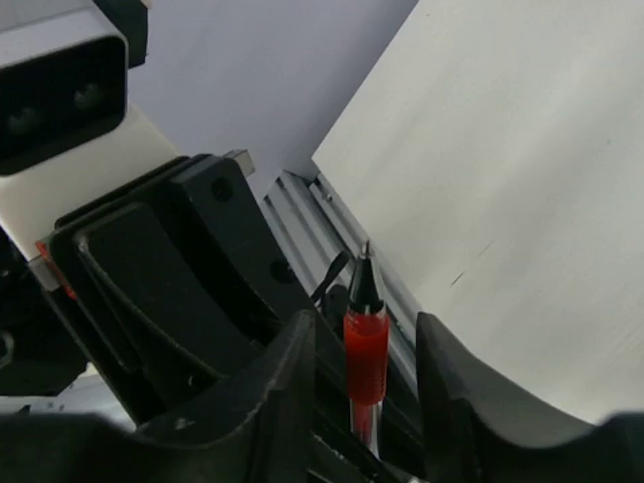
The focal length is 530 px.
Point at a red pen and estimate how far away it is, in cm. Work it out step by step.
Position in the image: (365, 324)
Edge pixels: (345, 348), (387, 348)
Size in pixels = 387 - 345 = 42 px
True size ≈ 1.1 cm
Depth = focal length * true size / size in pixels = 530 * 1.1 / 42 = 13.9 cm
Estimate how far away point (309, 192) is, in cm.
66.1
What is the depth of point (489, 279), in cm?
42.6
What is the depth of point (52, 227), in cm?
15.2
